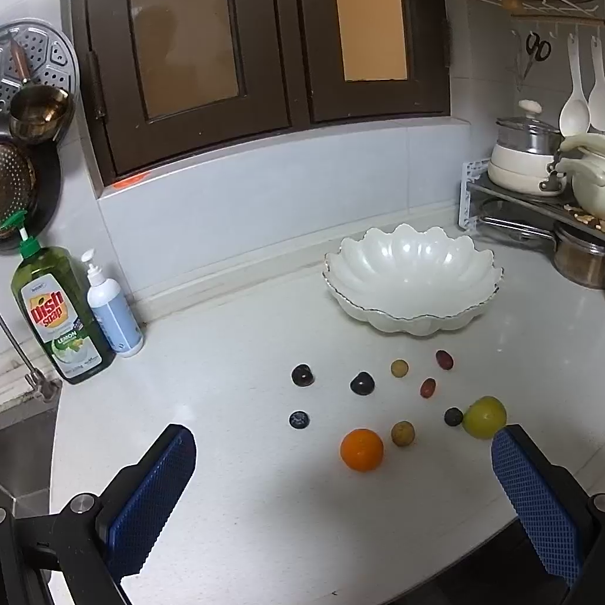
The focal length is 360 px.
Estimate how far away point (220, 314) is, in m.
0.600
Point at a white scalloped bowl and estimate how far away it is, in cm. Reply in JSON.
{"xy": [421, 284], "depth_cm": 61.2}
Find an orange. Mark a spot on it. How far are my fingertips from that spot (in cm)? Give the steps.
Where the fingertips would meet: pixel (342, 417), depth ≈ 13.1 cm
Orange: pixel (362, 448), depth ≈ 34.3 cm
Forward = object depth − fingertip depth = 34.3 − 13.1 = 21.2 cm
Right of the fingertips ≈ 1.9 cm
Down from the fingertips ≈ 8.9 cm
Distance = √(forward² + right² + down²) = √(21.2² + 1.9² + 8.9²) = 23.1 cm
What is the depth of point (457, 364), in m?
0.466
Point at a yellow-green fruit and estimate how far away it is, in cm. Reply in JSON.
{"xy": [486, 417], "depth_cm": 35.1}
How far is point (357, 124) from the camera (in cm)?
64.7
